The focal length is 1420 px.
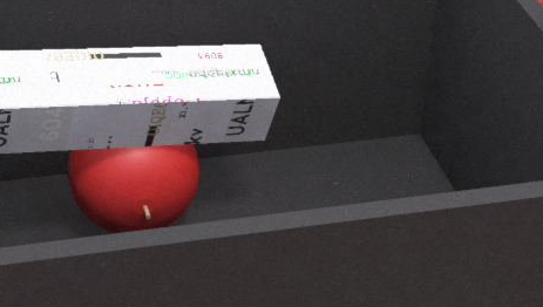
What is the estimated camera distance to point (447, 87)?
94.1 centimetres

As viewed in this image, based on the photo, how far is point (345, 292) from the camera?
66.6cm

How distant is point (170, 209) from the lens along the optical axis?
2.816 ft

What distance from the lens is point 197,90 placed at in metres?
0.824
